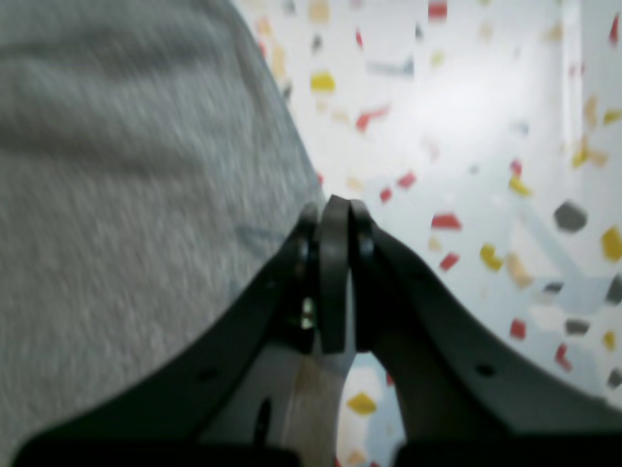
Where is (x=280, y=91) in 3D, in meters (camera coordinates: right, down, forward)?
(-0.014, -0.069, 0.176)

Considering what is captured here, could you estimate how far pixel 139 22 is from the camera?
0.601 ft

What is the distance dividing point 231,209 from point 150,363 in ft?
0.27

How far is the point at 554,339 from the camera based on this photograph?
0.15 metres

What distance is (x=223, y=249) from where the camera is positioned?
0.573 feet

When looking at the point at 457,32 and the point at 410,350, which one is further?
the point at 457,32

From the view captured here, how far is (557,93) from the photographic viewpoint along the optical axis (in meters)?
0.16

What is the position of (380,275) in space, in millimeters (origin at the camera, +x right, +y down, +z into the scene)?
(17, 10, 87)

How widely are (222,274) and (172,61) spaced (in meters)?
0.11

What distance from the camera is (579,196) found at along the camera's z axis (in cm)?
15.6

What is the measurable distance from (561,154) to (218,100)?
167 mm

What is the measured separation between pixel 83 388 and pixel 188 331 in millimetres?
58

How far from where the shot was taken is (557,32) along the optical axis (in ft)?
0.53

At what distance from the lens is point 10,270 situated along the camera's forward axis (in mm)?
187

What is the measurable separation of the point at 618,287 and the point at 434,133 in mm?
111

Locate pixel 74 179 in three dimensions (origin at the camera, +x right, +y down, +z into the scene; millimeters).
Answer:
(-116, -27, 185)

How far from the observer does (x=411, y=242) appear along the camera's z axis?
16.7 cm

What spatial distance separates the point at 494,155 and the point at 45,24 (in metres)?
0.23

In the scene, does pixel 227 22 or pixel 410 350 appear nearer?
pixel 410 350

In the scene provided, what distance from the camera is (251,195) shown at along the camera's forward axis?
0.17 metres
